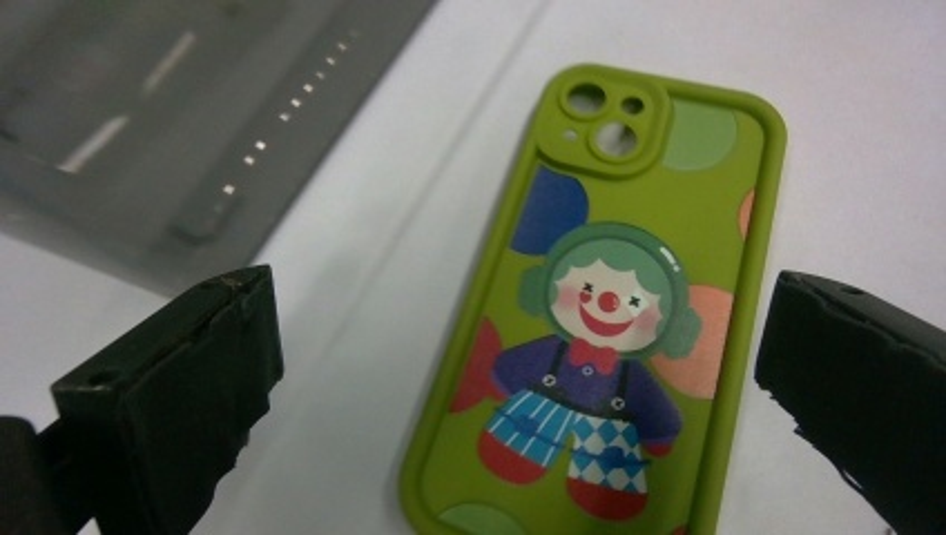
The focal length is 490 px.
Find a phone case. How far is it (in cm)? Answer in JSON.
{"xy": [572, 435], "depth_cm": 12.2}
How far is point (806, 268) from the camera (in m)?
0.140
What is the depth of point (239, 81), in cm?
19.3
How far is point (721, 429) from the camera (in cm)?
11.8
